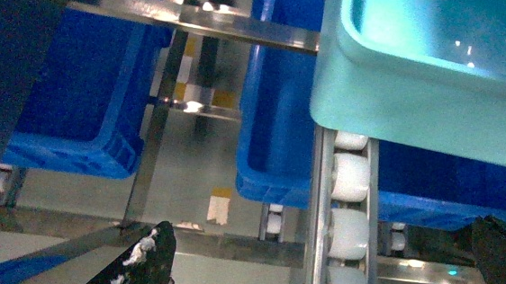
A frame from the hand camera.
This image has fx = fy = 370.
[request] What gripper opening do I need for the white rollers in metres?
[reply] 0.024 m
[request] What's the depth to the white rollers in metres?
[reply] 0.222 m
